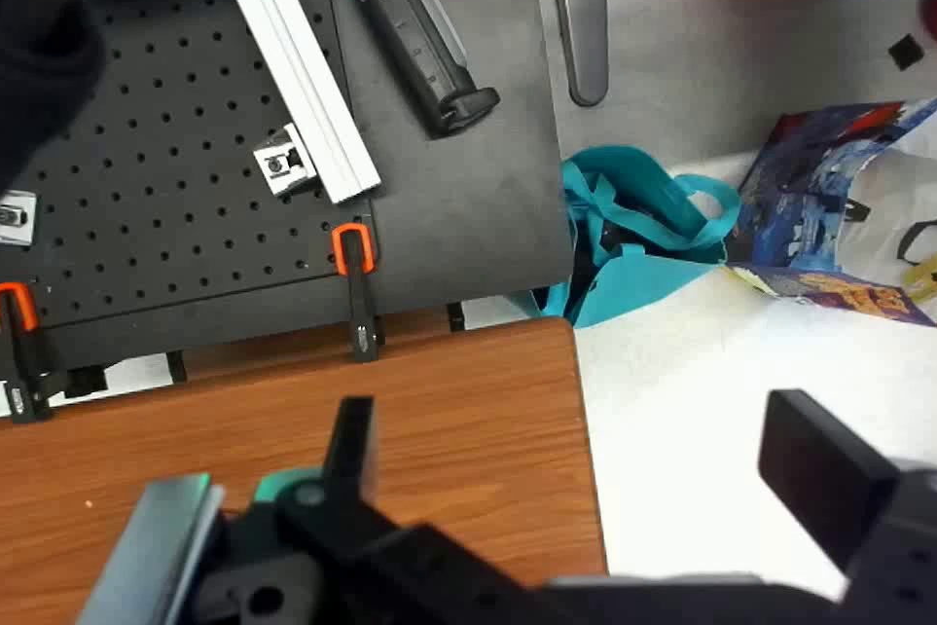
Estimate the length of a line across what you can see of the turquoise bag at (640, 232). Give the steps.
True size ≈ 22.3 cm
Endpoints: (624, 313), (656, 162)
Apparent size = √((656 - 624)² + (313 - 162)²) = 154 px
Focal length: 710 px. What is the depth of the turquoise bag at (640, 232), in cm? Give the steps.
Depth = focal length × true size / apparent size = 710 × 22.3 / 154 = 102.8 cm
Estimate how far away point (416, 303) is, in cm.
57.4
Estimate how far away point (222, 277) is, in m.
0.556
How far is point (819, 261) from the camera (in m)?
0.997
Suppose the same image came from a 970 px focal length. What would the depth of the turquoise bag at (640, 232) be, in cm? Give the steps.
Depth = focal length × true size / apparent size = 970 × 22.3 / 154 = 140.5 cm
